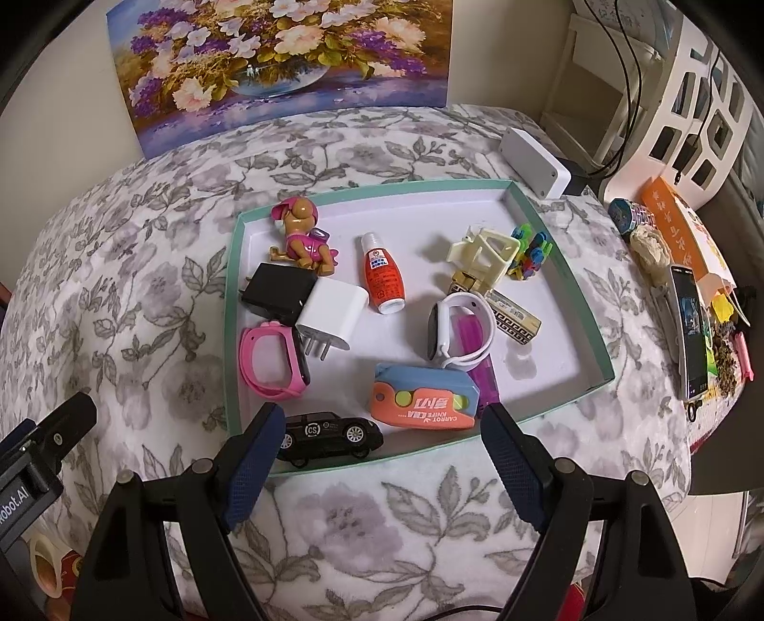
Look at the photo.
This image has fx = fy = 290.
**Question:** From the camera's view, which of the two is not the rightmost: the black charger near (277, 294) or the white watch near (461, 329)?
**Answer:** the black charger

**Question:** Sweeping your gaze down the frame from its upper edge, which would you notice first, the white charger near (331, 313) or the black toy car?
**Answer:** the white charger

